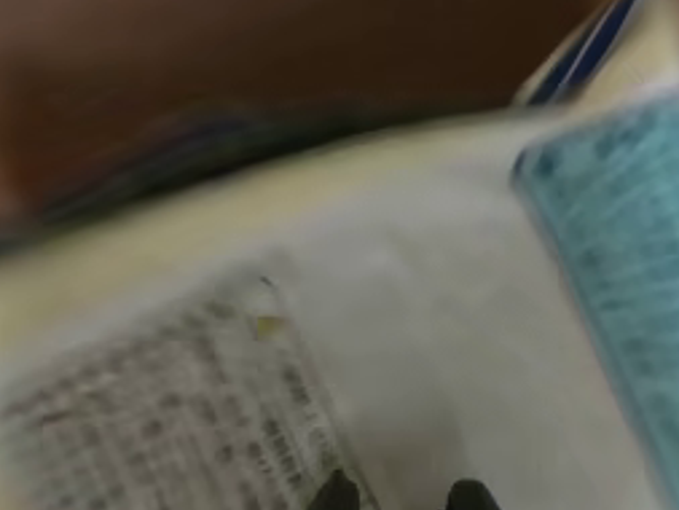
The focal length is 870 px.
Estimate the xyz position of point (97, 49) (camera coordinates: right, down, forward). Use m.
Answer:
(-0.043, -0.037, 0.158)

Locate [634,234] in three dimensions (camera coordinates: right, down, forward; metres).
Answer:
(0.034, -0.002, 0.099)

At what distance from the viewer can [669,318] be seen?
3.86 inches

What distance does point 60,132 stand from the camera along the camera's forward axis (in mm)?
157

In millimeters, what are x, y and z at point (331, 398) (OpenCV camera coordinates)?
(-1, 19, 115)

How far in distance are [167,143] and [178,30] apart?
0.021 meters

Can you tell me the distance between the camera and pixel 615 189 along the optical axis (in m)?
0.099

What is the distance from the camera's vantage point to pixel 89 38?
0.158 meters

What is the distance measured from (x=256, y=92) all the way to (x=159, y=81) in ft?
0.057

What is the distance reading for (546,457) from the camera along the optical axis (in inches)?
4.29

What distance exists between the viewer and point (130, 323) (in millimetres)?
117

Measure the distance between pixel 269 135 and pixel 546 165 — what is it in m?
0.059

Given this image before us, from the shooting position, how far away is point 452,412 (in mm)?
112

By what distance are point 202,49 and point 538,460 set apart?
9.3 centimetres

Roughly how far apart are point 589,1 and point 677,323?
77mm

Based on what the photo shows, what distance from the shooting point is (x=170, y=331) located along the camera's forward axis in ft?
0.383

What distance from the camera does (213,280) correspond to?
0.377ft

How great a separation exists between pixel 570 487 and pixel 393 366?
0.027 metres
